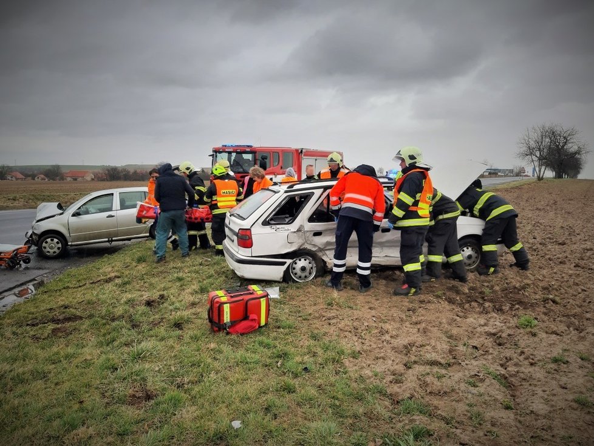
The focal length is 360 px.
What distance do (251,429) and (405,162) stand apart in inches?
159

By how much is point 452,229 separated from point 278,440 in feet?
13.7

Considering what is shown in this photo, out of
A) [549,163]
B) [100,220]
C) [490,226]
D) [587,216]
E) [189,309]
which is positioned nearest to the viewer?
[189,309]

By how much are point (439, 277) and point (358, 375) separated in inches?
115

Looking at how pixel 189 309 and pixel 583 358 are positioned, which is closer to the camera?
pixel 583 358

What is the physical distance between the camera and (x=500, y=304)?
15.7 ft

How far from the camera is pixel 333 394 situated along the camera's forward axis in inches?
119

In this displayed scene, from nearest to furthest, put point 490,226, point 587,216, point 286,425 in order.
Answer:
1. point 286,425
2. point 490,226
3. point 587,216

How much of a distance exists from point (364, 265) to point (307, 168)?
13.9 feet

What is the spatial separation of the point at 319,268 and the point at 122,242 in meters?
7.06

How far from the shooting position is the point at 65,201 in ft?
75.4

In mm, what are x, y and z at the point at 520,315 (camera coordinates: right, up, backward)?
(2736, -1125, -4438)

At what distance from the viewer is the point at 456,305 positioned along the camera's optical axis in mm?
4809

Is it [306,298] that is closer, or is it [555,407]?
[555,407]

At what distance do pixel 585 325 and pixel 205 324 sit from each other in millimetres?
4356

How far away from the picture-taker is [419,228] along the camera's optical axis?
16.7 ft

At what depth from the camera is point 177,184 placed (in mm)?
7113

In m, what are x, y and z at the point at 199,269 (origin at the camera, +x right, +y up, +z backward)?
(-1.80, -0.86, -6.72)

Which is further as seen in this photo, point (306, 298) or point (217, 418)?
point (306, 298)

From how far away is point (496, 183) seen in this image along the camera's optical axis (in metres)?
47.0

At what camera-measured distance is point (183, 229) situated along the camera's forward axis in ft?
24.7

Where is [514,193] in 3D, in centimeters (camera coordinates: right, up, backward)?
(1770, 240, -2959)

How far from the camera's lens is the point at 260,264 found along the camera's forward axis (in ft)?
17.6
